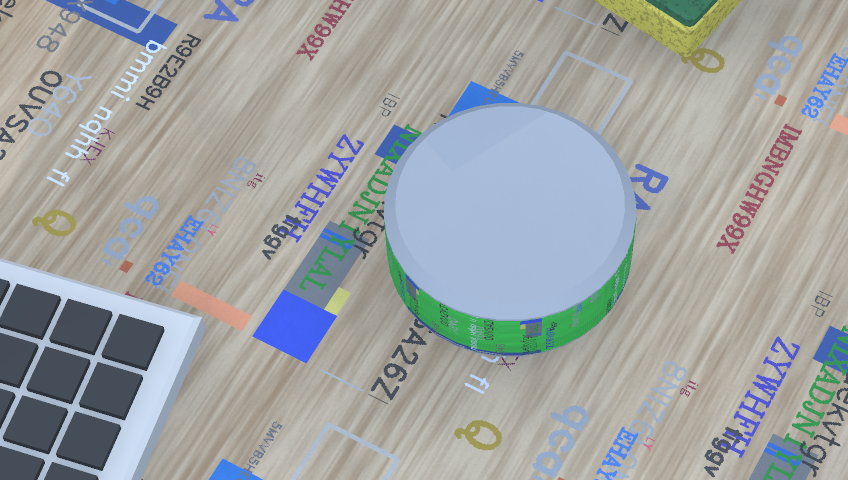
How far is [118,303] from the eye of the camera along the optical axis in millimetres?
725

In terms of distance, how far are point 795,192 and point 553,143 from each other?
3.67 inches

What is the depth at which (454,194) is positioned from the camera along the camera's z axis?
2.357ft

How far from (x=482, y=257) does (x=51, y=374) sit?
5.84 inches

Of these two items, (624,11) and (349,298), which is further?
(624,11)

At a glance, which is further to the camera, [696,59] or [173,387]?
[696,59]

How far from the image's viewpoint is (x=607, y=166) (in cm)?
72.2

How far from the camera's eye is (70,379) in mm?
708

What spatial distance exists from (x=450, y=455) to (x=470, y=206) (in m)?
0.08

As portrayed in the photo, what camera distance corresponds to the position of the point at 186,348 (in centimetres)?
71.8

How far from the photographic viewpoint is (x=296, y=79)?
0.79 m

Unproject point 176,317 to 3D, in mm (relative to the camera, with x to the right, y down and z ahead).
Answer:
(-84, 26, 722)

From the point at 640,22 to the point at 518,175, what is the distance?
9.9 centimetres

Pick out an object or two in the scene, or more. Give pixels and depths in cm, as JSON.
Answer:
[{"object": "can", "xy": [509, 229], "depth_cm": 71.1}]

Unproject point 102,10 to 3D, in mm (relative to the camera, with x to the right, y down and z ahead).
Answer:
(-121, -86, 804)

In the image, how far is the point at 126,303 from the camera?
2.380 ft

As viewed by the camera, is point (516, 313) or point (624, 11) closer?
point (516, 313)

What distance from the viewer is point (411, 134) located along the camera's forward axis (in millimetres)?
772
